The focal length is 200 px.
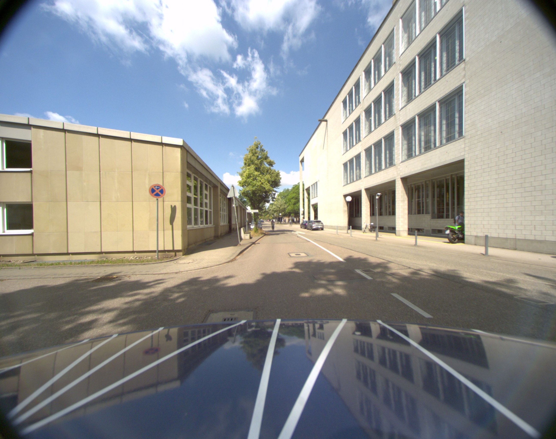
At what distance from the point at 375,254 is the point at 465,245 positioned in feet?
19.3

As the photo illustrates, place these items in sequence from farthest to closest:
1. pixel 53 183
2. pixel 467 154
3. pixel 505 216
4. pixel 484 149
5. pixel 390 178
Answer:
pixel 390 178 → pixel 467 154 → pixel 484 149 → pixel 505 216 → pixel 53 183

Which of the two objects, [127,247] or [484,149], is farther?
[484,149]

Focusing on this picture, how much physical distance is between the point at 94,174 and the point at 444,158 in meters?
18.0

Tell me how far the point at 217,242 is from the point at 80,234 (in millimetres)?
7031

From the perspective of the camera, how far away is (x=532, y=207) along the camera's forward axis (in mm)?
8025

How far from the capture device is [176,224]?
8288mm

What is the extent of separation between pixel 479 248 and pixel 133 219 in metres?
15.7

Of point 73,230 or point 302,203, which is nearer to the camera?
point 73,230

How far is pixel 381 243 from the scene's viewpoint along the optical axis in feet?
41.0

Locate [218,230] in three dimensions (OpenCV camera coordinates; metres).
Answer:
(-4.98, 0.70, 15.98)

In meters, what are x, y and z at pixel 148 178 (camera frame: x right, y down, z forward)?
(-5.45, -1.79, 8.14)

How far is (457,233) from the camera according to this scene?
11252 mm

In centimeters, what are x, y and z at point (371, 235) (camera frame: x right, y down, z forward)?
(788, 120, 1667)

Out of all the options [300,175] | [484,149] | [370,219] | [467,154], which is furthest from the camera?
[300,175]

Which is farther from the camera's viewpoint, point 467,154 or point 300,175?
point 300,175

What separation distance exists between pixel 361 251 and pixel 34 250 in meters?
13.7

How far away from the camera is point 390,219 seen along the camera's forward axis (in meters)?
20.8

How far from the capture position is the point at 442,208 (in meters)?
17.5

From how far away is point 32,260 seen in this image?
781 centimetres

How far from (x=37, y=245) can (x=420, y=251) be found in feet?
54.2

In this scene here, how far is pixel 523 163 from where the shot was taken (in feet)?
27.2

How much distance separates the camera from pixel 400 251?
9368 mm
